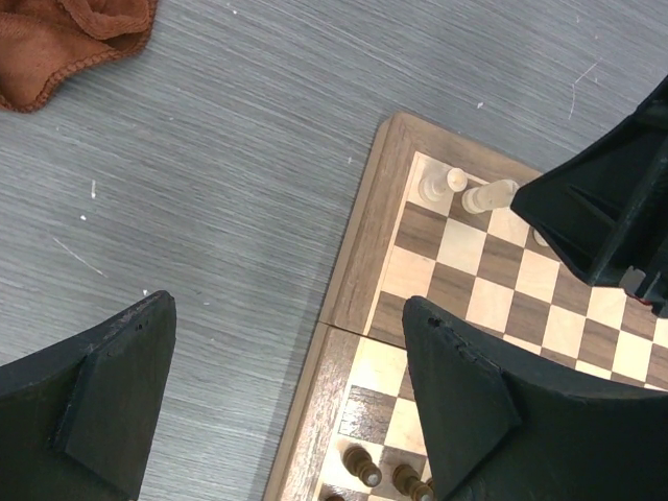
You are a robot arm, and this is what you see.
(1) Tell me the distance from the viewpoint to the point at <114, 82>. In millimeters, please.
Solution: From the viewpoint of this photo, the point at <114, 82> is 260 millimeters away.
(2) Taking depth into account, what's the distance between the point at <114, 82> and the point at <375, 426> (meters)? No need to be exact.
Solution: The distance of the point at <114, 82> from the point at <375, 426> is about 0.26 meters.
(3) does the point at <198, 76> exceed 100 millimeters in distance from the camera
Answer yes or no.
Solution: Yes.
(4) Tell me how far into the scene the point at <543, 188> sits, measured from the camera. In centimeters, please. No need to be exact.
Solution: The camera is separated from the point at <543, 188> by 22 centimeters.
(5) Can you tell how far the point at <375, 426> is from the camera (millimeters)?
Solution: The point at <375, 426> sits 272 millimeters from the camera.
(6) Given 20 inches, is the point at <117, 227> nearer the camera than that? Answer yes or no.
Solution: Yes.
